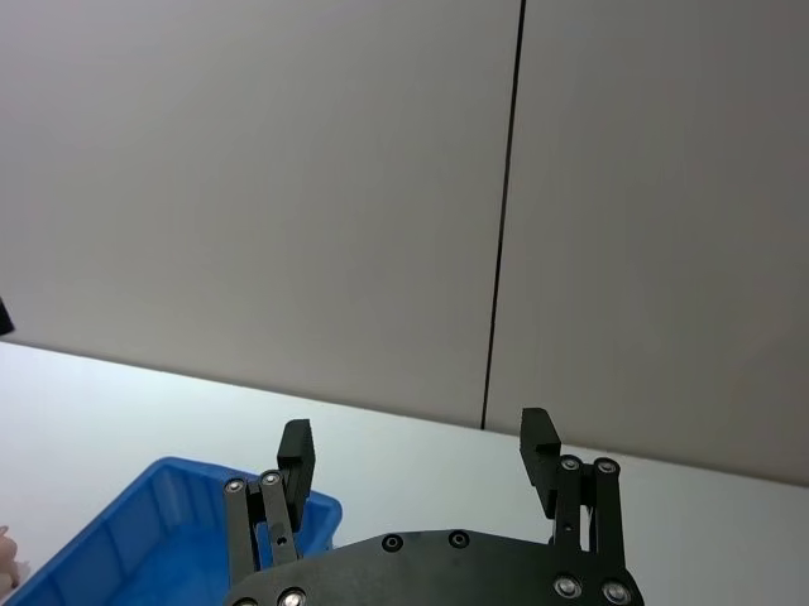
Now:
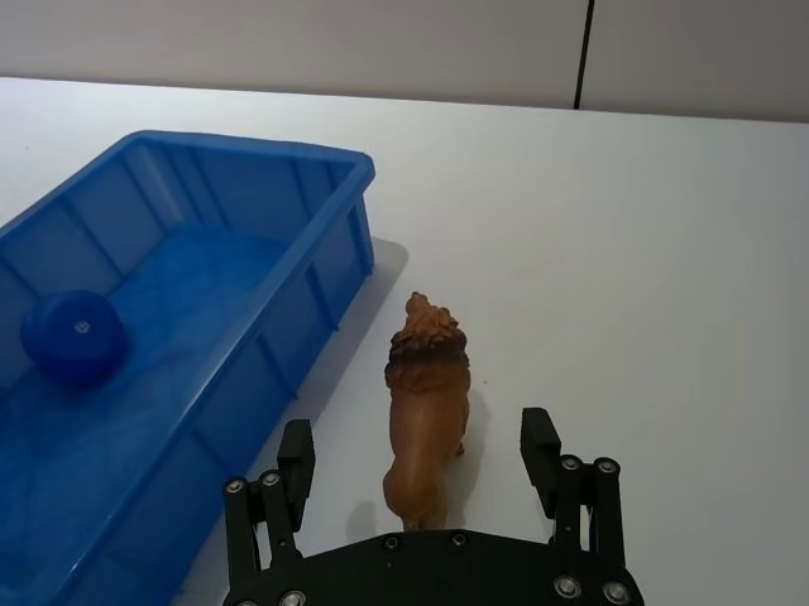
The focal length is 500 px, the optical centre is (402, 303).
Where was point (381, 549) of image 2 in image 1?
on the gripper
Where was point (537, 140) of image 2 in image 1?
[455, 458]
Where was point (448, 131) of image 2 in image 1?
[390, 444]
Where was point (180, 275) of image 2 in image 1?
[176, 578]
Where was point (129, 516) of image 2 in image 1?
out of view
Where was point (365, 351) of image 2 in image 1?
out of view
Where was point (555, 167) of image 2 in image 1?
[468, 484]
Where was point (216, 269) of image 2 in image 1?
[207, 572]
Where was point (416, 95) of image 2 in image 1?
[366, 403]
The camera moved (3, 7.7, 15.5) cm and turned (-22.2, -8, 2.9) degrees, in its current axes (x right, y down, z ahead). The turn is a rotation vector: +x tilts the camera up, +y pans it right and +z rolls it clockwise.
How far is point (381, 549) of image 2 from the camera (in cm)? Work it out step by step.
Match in image 1: it moves with the camera, so can't triangulate
Estimated depth ~ 10.9 cm
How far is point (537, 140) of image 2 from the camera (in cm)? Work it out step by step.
Match in image 1: (455, 458)
Lens distortion: small
Corrected for the turn = (455, 458) rotated by (22.2, 8, -2.9) degrees = (527, 256)
Shift in y = 256 - 140 = 116 px
Pixels from centre = 256 - 303 = -47 px
Depth = (focal length * move down - pixels from centre * move ahead) / shift = (500 * 7.7 - (-47) * 15.5) / 116 = (3850 - (-728.5)) / 116 = 4578.5 / 116 = 39.5 cm
